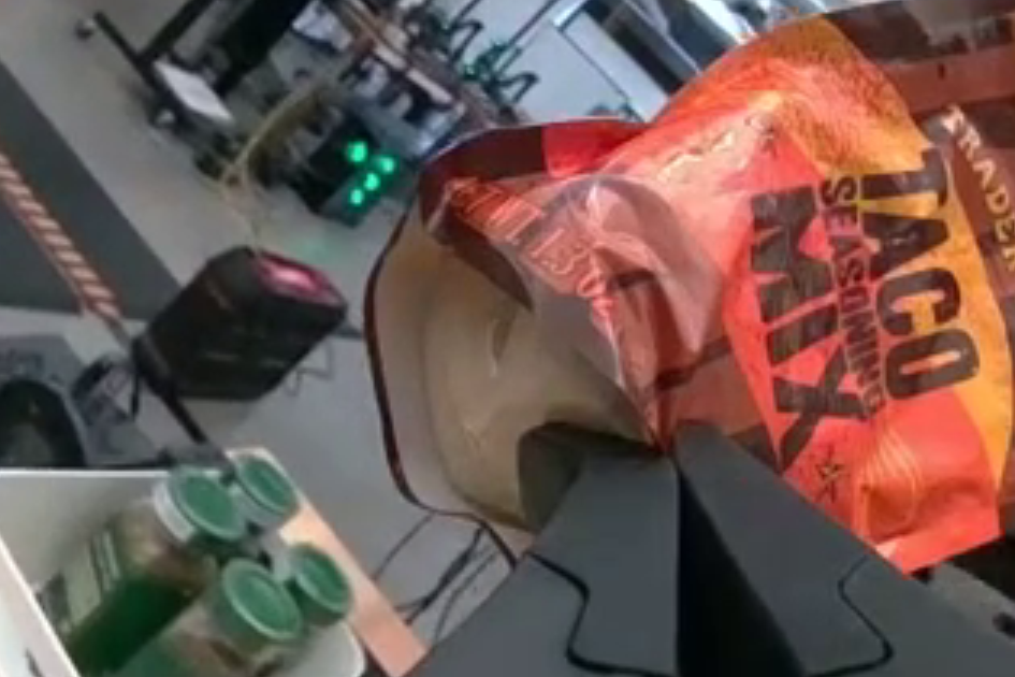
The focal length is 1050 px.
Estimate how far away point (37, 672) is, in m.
0.413
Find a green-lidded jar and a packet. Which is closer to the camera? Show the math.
Green-lidded jar: pixel (136, 575), depth ≈ 46.7 cm
Packet: pixel (832, 265), depth ≈ 12.8 cm
Compare the depths: 12.8 < 46.7
Closer to the camera: packet
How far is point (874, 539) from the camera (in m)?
0.124
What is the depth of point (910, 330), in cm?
13.3
